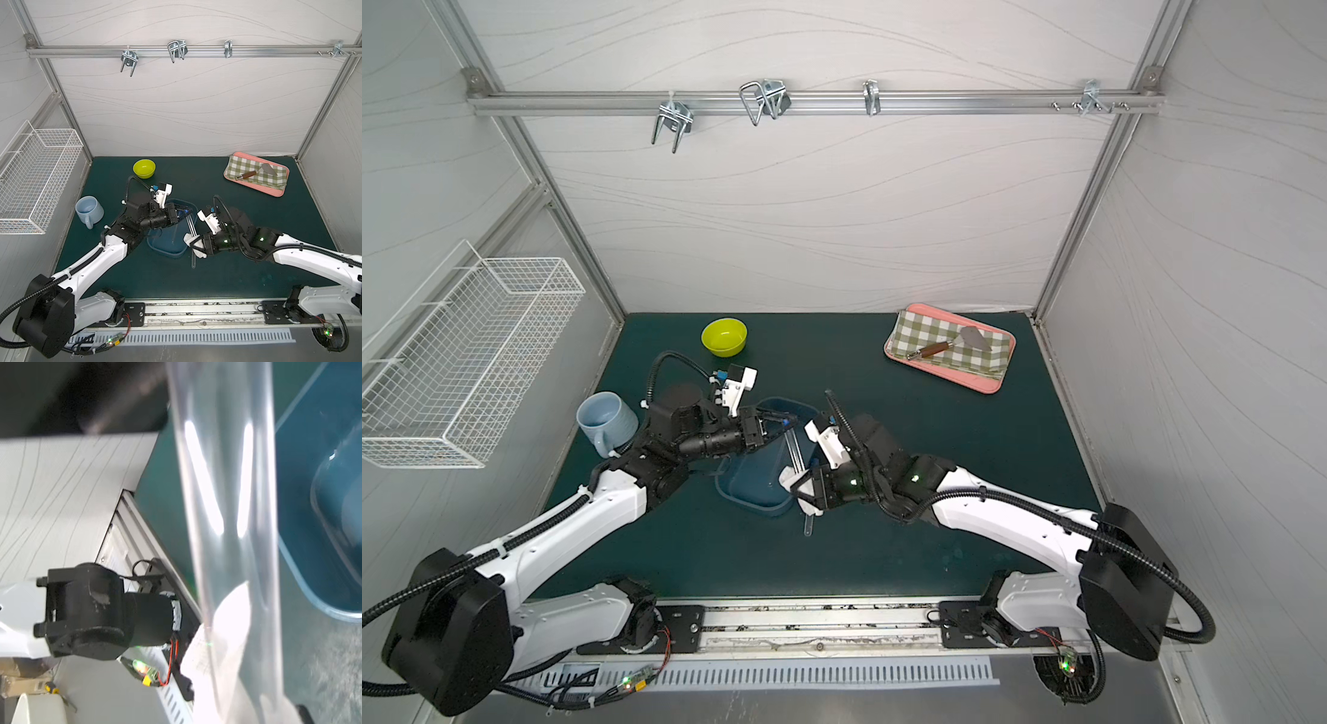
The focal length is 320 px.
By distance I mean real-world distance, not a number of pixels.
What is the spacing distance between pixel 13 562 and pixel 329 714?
577 mm

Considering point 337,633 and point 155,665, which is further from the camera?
point 155,665

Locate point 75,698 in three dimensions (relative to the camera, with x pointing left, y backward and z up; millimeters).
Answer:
(188, -651, -273)

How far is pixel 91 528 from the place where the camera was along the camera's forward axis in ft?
2.106

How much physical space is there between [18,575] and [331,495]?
0.580m

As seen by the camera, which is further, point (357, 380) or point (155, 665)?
point (155, 665)

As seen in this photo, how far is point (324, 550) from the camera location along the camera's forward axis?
0.241 metres

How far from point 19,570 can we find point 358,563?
593 millimetres

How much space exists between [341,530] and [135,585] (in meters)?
0.321

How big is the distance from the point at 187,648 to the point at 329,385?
0.299m

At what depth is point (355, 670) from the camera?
0.709 ft

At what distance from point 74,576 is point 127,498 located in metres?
0.292

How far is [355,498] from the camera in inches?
9.25

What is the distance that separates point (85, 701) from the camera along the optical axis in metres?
0.615

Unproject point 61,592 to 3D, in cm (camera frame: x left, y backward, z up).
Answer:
(10.8, -33.5, -4.4)

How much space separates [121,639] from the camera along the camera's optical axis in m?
0.352

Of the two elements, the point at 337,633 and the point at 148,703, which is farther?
the point at 148,703

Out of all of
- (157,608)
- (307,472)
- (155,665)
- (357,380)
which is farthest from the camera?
(155,665)

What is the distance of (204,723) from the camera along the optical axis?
68 mm

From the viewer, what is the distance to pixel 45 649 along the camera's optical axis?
328 millimetres

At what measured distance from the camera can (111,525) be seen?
655 mm

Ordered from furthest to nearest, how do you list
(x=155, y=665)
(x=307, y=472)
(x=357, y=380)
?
(x=155, y=665) → (x=307, y=472) → (x=357, y=380)

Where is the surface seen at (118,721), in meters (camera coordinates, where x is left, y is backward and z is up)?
(0.087, -0.504, -0.250)
